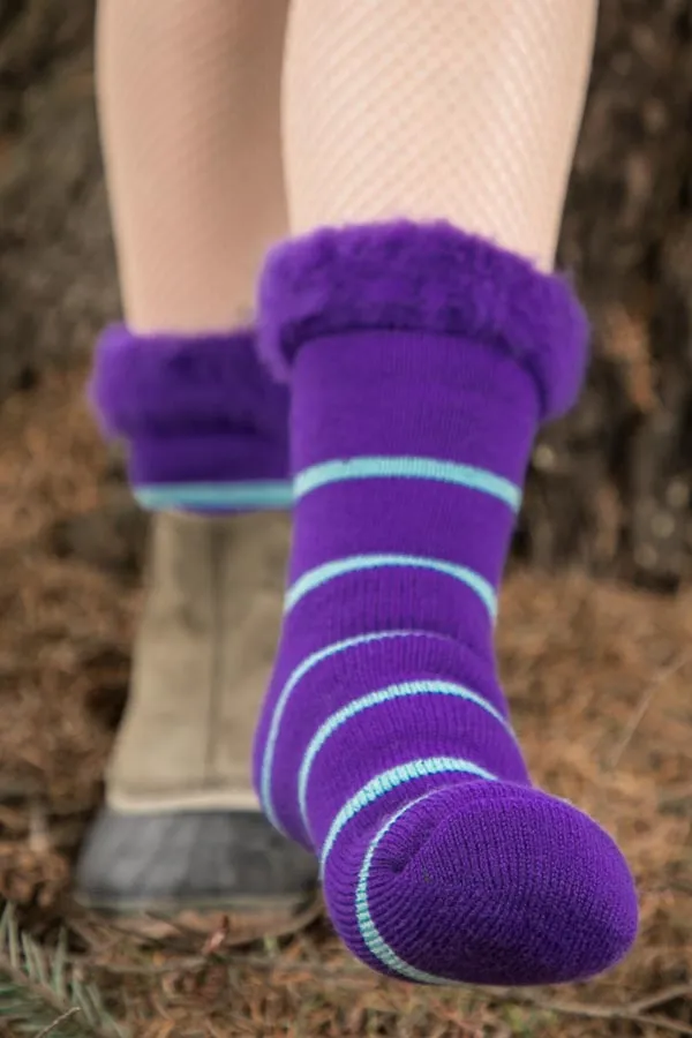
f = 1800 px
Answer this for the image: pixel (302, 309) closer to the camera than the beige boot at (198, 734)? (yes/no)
Yes
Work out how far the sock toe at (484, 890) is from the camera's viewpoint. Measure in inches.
~24.0 inches
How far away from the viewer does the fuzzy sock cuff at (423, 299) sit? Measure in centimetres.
~71.6 centimetres
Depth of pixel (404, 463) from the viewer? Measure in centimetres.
~72.3 centimetres
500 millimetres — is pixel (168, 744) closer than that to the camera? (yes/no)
No
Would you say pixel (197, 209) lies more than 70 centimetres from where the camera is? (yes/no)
Yes
